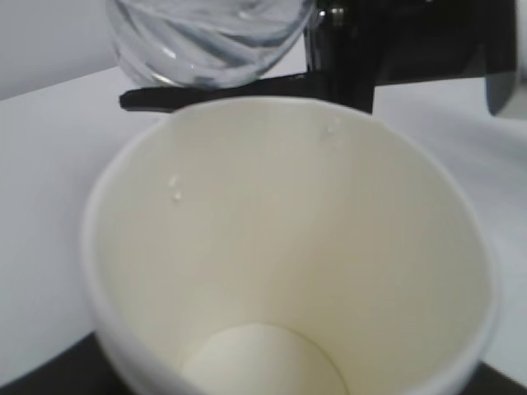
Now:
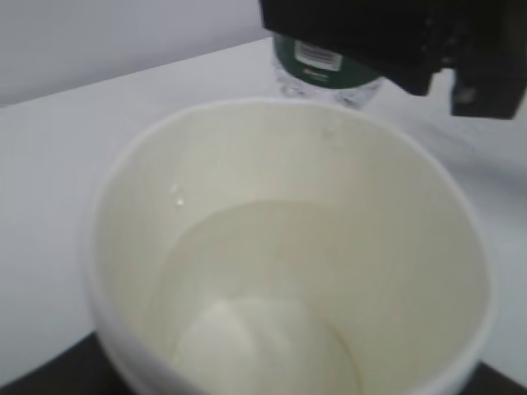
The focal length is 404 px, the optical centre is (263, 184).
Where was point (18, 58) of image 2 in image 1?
out of view
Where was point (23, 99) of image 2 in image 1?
out of view
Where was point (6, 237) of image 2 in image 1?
out of view
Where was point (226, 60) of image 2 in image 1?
[108, 83]
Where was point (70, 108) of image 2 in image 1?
out of view
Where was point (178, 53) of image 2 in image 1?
[53, 78]
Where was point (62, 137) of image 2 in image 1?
out of view
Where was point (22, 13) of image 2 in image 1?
out of view
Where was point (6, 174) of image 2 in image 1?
out of view
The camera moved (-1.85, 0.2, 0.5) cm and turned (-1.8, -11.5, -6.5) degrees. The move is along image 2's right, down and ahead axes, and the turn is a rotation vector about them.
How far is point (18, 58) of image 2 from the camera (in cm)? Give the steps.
Same point in image 1: out of view, so can't triangulate
Depth ~ 30.8 cm
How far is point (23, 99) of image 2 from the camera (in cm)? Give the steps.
Same point in image 1: out of view, so can't triangulate
Depth ~ 32.3 cm
